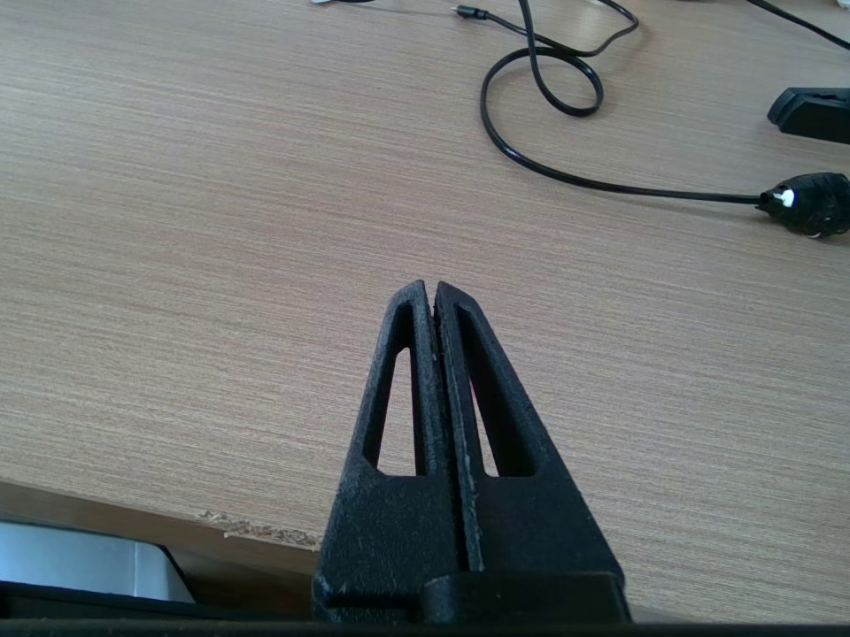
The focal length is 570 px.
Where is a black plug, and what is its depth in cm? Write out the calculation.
Pixel: (815, 202)
Edges: (809, 174), (823, 237)
Apparent span = sqrt((823 - 809)^2 + (237 - 174)^2) = 65 px
Actual span ≈ 3.4 cm
Distance = focal length * actual span / apparent span = 570 * 3.4 / 65 = 29.8 cm
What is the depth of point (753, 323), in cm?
25.8
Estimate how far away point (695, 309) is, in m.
0.260
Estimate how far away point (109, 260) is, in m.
0.245
